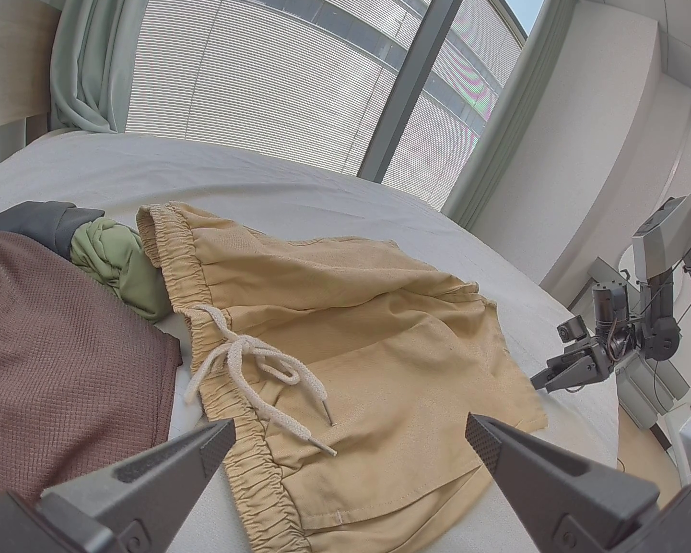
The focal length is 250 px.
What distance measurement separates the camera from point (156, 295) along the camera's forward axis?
0.182 metres

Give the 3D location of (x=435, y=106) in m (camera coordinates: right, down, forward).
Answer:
(0.555, -1.066, 1.343)

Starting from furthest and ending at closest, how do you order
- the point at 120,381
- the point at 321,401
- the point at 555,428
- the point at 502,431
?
the point at 555,428, the point at 321,401, the point at 120,381, the point at 502,431

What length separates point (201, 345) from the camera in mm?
144

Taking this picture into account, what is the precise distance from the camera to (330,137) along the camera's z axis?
1266mm

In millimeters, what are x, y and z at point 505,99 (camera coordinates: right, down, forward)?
(1138, -1289, 1385)

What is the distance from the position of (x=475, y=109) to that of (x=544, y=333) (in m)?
1.710

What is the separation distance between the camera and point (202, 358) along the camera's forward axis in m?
0.144

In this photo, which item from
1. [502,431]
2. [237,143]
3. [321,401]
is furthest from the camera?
[237,143]

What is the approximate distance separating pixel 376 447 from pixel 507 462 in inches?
4.82

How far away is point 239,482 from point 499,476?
0.425ft

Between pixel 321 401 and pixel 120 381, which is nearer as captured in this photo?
pixel 120 381

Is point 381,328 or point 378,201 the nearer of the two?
point 381,328

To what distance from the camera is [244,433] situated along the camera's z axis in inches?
5.11

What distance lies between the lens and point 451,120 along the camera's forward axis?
4.771 feet

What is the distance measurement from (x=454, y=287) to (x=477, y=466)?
0.815 feet

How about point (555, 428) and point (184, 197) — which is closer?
point (555, 428)

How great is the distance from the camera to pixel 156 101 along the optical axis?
74.1cm

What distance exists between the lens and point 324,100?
1.121 m

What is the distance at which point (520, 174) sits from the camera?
67.64 inches

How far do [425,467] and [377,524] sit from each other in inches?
2.38

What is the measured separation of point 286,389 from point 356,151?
1.493 m

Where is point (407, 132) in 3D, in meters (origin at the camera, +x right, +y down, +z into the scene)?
(0.372, -0.878, 1.378)
